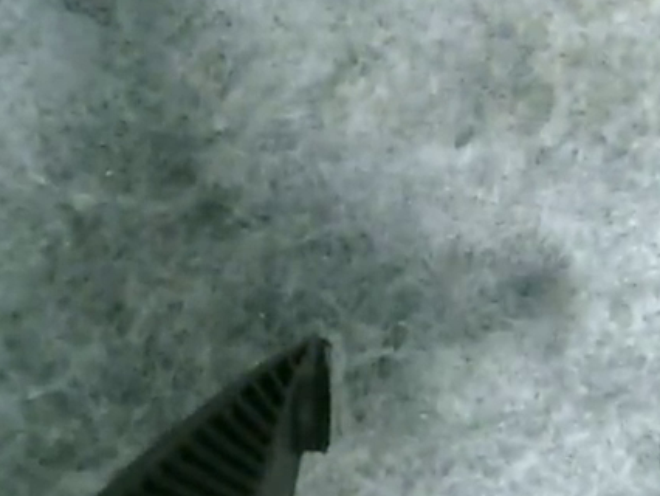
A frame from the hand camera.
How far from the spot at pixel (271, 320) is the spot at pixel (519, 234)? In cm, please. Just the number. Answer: 5.6
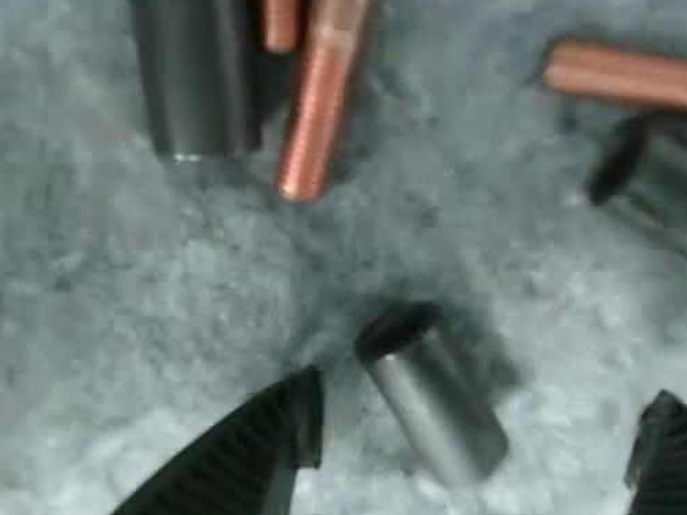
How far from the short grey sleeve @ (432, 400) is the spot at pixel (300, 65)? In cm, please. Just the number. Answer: 6.4
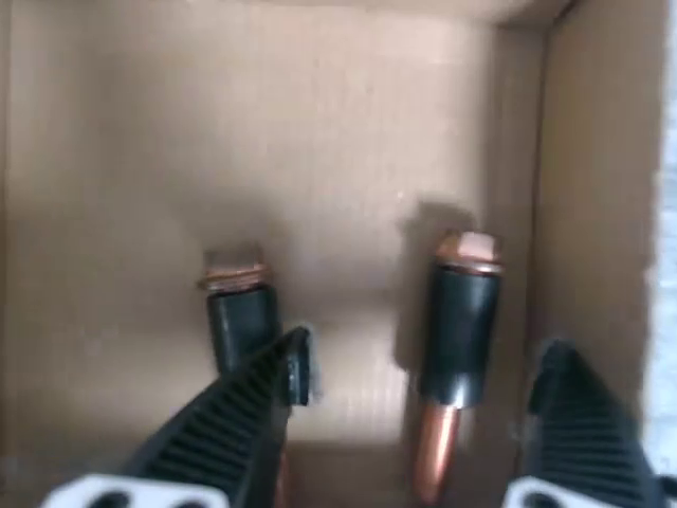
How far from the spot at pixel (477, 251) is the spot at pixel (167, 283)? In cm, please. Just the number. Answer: 8.6
